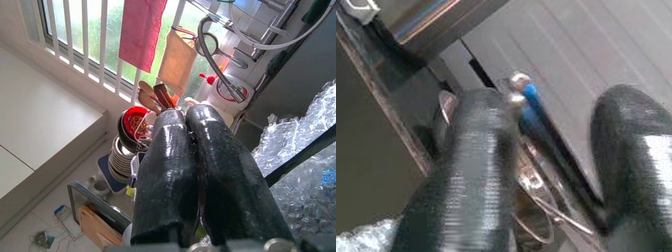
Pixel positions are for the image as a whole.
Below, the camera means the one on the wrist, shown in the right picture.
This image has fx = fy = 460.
| point (452, 193) camera distance | 7 cm |
| point (450, 71) camera distance | 77 cm |
| straight-line distance point (450, 71) to point (622, 118) | 70 cm |
| distance between point (459, 2) and point (338, 83) | 18 cm |
| point (459, 2) distance from viewpoint | 53 cm |
